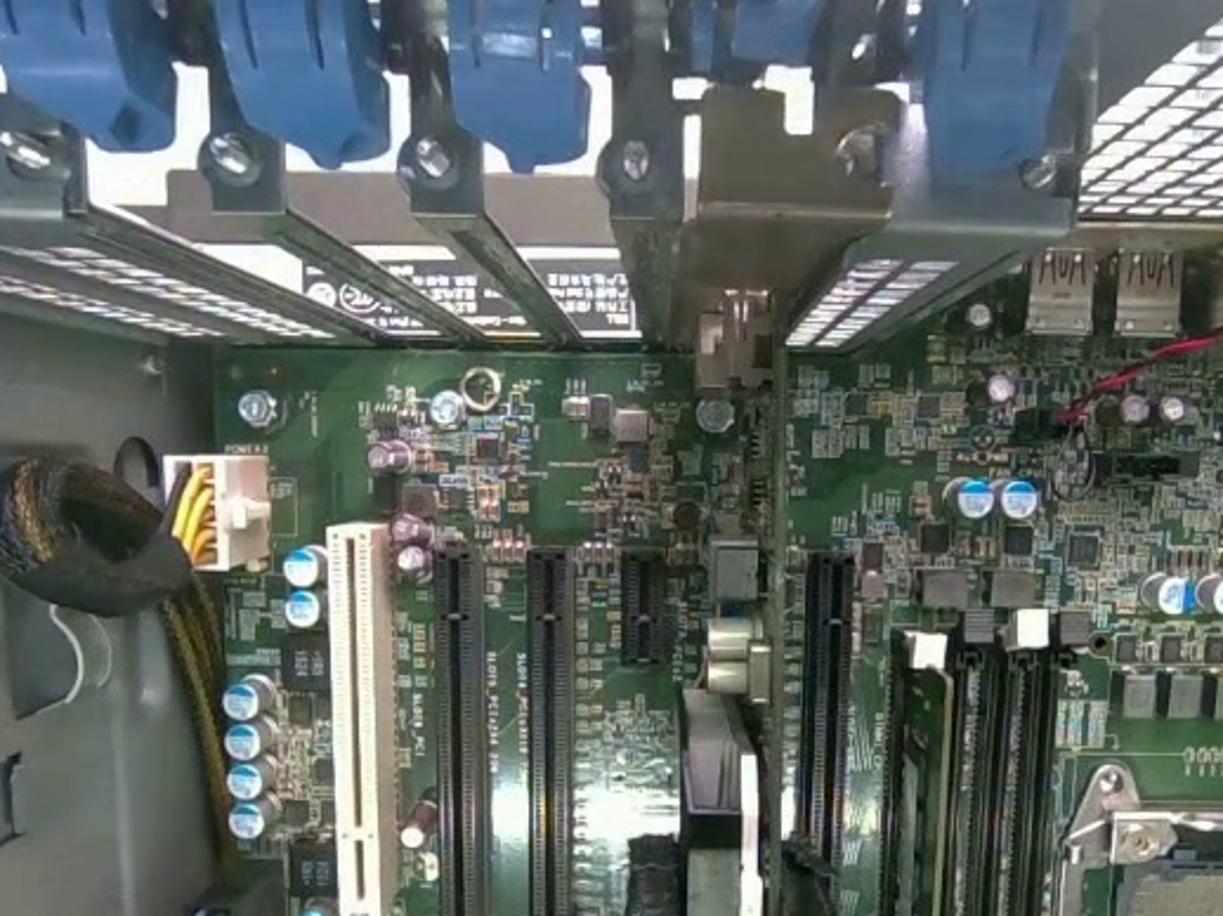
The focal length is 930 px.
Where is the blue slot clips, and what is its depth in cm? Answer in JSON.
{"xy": [506, 72], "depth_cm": 8.0}
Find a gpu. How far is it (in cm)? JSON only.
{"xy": [718, 898], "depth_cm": 12.3}
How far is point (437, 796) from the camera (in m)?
0.211
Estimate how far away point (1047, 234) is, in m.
0.095
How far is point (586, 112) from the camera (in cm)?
8.7
